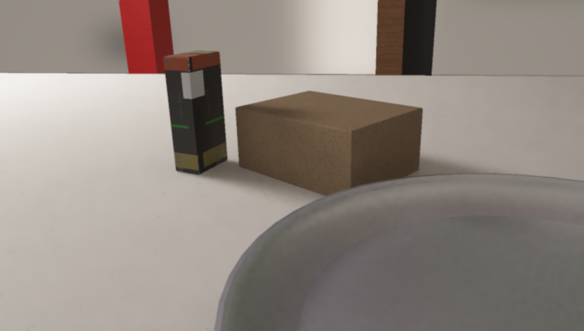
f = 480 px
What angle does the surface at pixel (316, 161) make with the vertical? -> Approx. 0 degrees.
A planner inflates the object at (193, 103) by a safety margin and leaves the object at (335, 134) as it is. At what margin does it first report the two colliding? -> Approx. 1.6 centimeters.
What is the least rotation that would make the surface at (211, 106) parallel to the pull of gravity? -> Approx. 0 degrees.
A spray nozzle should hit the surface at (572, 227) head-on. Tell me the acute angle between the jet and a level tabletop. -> Approx. 90 degrees.
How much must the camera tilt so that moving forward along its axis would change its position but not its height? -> Approx. 19 degrees.
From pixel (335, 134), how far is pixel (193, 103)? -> Approx. 10.4 centimeters.
